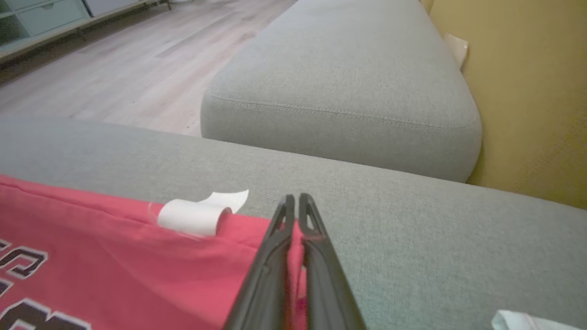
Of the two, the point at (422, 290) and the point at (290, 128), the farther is the point at (290, 128).
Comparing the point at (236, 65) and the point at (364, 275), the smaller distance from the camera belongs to the point at (364, 275).
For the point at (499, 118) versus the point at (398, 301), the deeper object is the point at (499, 118).
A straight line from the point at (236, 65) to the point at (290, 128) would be 20 centimeters long.
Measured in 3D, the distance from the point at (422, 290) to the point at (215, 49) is 181 centimeters.
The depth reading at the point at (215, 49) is 154 centimeters.
